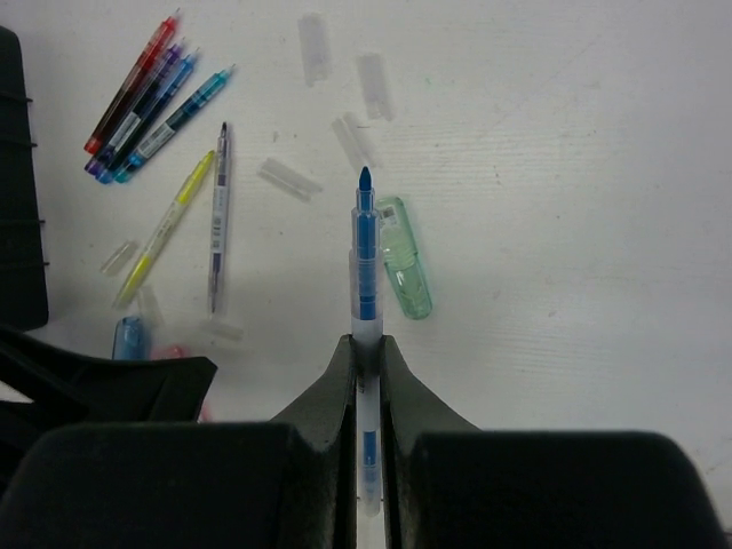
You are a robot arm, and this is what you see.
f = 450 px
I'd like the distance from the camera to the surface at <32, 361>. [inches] 7.2 inches
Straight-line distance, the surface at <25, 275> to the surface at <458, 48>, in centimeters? 35.6 centimeters
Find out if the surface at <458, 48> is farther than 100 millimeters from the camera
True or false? True
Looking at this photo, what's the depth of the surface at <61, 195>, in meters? 0.347 meters
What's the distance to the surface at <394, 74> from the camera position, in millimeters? 300 millimeters
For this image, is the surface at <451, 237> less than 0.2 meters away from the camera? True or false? False
